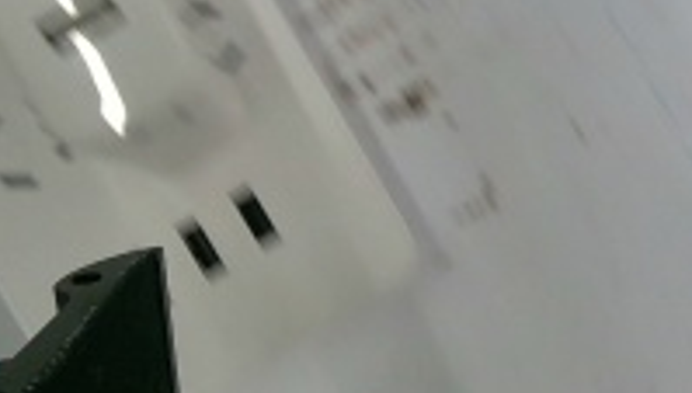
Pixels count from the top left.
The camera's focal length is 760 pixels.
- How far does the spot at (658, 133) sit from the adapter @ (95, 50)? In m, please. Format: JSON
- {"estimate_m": 0.147}
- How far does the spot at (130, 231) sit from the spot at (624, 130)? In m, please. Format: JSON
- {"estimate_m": 0.132}
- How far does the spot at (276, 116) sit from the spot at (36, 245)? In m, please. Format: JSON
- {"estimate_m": 0.060}
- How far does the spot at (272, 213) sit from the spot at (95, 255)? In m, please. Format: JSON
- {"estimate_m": 0.040}
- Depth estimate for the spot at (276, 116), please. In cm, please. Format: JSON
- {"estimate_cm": 17.5}
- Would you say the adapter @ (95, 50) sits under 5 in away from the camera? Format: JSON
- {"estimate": false}
